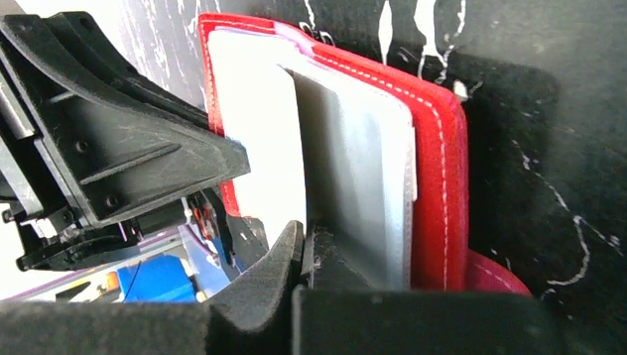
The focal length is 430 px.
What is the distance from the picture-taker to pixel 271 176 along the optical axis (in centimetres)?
18.2

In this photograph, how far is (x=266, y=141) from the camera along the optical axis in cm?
17.8

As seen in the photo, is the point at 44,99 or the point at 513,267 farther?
the point at 44,99

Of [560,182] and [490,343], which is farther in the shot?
[560,182]

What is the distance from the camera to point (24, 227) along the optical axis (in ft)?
1.211

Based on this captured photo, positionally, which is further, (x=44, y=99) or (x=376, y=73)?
(x=44, y=99)

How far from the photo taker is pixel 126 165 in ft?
0.651

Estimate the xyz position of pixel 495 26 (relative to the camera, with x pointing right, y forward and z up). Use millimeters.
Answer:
(34, 78, 28)

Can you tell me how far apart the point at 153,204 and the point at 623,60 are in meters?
0.188

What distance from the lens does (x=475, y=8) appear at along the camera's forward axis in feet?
0.266

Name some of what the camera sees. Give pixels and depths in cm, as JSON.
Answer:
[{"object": "red cover", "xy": [438, 184], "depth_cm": 9.3}]

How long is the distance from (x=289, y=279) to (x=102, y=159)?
14.8 cm

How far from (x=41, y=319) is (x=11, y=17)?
20.2cm

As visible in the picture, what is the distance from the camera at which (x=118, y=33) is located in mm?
573

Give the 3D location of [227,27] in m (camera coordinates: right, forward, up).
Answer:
(-0.035, 0.179, 0.062)

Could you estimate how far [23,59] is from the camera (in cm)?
18.7

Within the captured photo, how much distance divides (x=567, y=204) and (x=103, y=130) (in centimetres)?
18.8

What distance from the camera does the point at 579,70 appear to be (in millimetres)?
67
